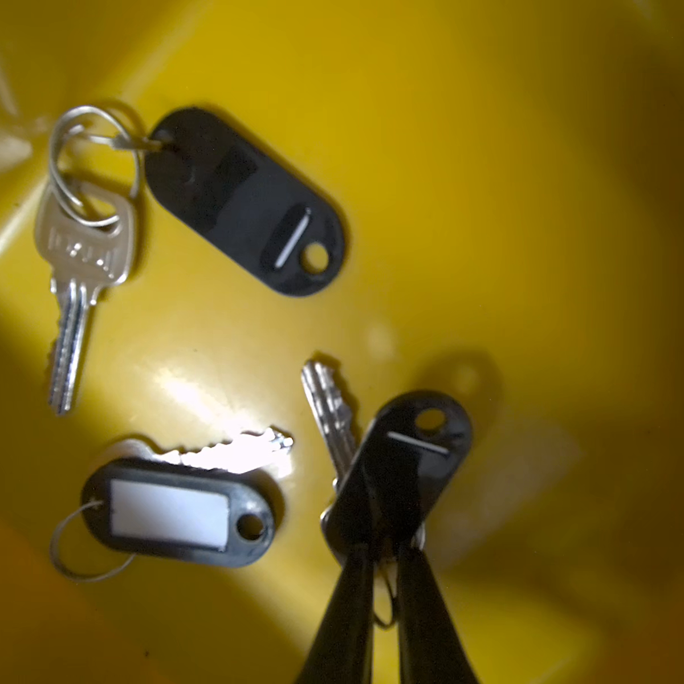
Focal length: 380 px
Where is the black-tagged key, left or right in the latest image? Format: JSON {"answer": "left"}
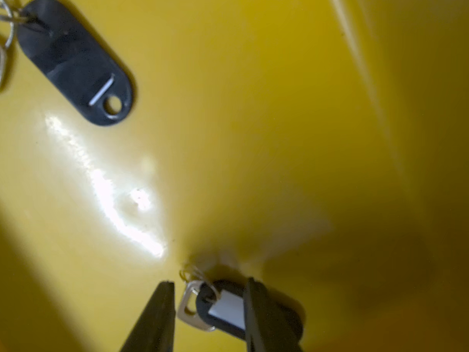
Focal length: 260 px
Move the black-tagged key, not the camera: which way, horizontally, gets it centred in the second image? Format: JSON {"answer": "right"}
